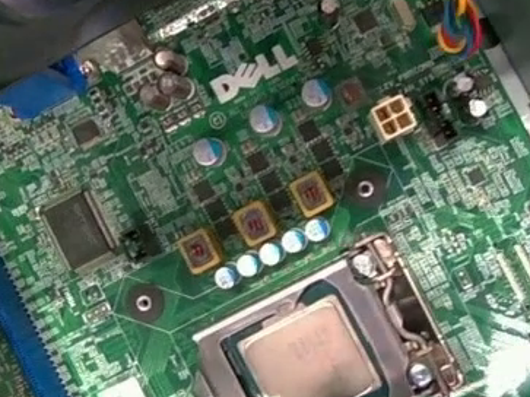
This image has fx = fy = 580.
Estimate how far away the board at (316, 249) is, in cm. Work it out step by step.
Physical size ≈ 16.0 cm
Edges: (66, 383), (529, 135)
Size in the image = √((529 − 66)² + (383 − 135)²) = 525 px
Distance from the camera = focal length × physical size ÷ size in the image = 580 × 16.0 ÷ 525 = 17.7 cm
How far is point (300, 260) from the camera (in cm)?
17.2
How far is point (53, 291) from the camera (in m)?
0.179
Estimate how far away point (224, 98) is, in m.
0.176
